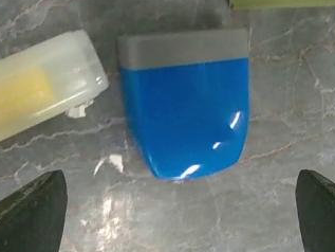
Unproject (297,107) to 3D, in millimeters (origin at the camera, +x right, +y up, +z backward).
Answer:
(57, 8, -196)

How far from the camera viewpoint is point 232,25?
17.9 centimetres

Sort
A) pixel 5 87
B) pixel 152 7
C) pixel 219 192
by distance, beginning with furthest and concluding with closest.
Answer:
pixel 219 192 > pixel 152 7 > pixel 5 87

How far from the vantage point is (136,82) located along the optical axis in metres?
0.15

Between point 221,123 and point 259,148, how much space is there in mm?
40

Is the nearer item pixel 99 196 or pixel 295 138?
pixel 99 196

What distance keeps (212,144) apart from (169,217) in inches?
1.66

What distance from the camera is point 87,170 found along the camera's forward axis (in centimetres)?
17.3

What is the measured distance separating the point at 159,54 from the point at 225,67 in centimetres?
2.4

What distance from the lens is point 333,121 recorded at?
0.668 ft

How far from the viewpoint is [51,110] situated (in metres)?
0.15

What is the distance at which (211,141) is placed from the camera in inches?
6.42

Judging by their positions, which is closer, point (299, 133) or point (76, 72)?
point (76, 72)

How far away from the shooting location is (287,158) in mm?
200

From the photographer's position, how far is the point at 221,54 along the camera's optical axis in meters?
0.16

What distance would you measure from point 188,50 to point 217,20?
0.03m

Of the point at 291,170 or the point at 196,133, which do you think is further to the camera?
the point at 291,170

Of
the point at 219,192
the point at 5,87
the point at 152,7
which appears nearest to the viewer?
the point at 5,87

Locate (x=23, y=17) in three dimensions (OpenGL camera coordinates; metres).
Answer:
(-0.048, 0.036, -0.154)

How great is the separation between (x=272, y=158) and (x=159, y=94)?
2.77 inches

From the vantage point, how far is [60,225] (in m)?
0.14

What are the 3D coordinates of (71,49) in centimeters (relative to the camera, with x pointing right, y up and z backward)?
(-3.1, 2.5, -15.0)

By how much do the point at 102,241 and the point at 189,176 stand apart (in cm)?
4.5
